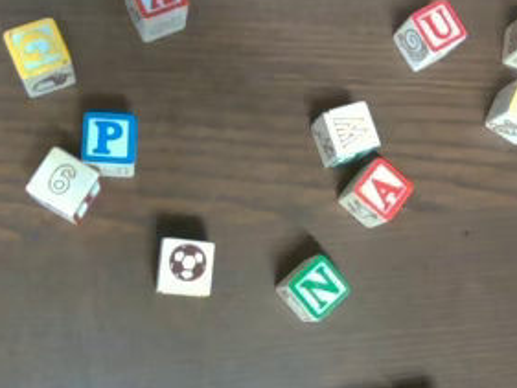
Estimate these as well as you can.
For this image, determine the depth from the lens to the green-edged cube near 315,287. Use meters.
~0.353 meters
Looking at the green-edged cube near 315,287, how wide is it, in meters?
~0.034 meters
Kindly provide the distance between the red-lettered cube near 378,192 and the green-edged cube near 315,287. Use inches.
~2.8 inches
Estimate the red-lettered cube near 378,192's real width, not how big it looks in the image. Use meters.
~0.034 meters
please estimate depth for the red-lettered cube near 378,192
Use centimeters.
~36.7 centimeters
